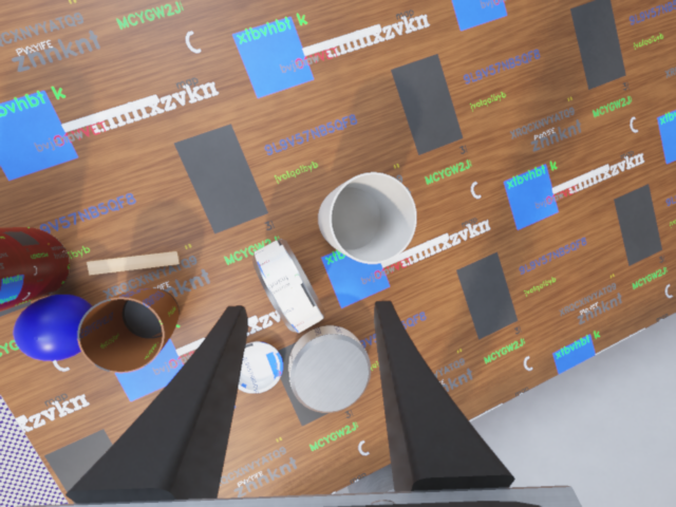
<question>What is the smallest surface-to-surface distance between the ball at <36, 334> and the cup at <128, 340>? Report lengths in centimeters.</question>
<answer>0.8 cm</answer>
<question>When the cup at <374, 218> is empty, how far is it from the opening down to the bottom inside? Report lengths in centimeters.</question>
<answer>8.4 cm</answer>
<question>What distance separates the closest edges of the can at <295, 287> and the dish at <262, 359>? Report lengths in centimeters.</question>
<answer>4.0 cm</answer>
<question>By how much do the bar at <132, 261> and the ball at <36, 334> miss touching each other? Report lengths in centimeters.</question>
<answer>2.2 cm</answer>
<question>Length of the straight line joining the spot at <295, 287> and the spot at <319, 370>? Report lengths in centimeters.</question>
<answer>11.1 cm</answer>
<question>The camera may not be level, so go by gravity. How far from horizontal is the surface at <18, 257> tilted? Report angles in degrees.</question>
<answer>90°</answer>
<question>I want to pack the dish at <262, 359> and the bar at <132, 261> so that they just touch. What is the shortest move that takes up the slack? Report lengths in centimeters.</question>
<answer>10.5 cm</answer>
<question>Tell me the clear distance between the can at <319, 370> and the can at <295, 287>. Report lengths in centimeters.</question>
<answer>2.1 cm</answer>
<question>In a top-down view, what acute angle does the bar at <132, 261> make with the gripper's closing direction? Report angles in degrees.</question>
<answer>4°</answer>
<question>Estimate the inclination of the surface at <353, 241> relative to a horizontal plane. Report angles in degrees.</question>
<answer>0°</answer>
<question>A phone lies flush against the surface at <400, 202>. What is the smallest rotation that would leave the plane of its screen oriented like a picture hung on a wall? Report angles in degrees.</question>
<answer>1°</answer>
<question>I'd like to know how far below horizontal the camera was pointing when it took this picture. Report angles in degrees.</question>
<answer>77°</answer>
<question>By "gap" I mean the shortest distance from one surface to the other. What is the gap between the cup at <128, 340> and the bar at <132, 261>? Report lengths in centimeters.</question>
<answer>1.9 cm</answer>
